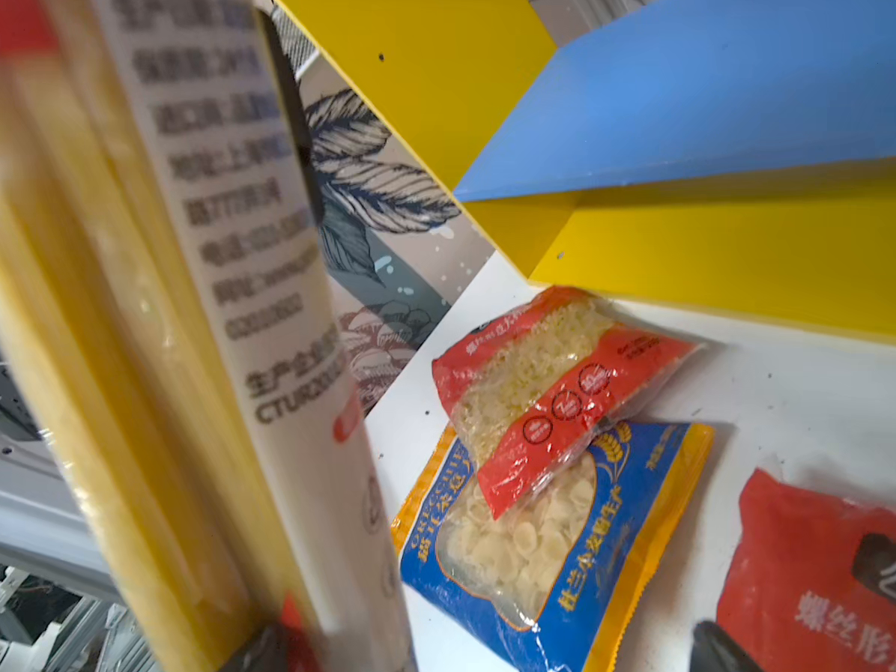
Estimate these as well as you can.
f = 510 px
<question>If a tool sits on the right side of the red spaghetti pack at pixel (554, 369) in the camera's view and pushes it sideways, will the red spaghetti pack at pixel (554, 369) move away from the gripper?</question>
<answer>no</answer>
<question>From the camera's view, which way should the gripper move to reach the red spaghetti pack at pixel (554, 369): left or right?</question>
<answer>right</answer>
